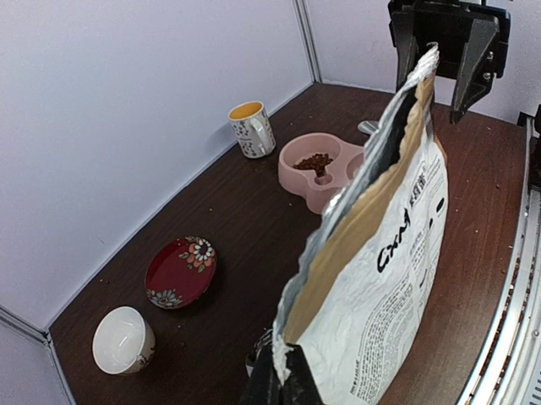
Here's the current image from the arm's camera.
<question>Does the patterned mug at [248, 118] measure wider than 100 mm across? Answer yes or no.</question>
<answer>No.</answer>
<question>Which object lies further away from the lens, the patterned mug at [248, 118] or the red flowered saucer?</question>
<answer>The patterned mug.</answer>
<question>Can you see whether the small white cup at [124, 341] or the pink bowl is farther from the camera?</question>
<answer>The pink bowl.</answer>
